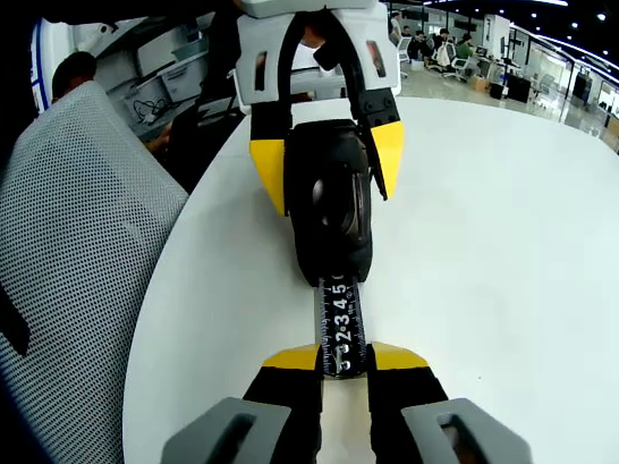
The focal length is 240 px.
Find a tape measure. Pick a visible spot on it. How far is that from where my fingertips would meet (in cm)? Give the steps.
Where the fingertips would meet: at (346, 342), depth: about 12.5 cm
Tape measure: at (341, 317), depth: about 12.1 cm
Ahead = object depth - fingertip depth = 12.1 - 12.5 = -0.4 cm
Right of the fingertips: about -0.3 cm
Down from the fingertips: about -1.7 cm
Distance = sqrt(ahead^2 + right^2 + down^2) = sqrt((-0.4)^2 + (-0.3)^2 + (-1.7)^2) = 1.8 cm
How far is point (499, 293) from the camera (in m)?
0.137
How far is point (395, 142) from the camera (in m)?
0.140
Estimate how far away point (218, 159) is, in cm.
29.5
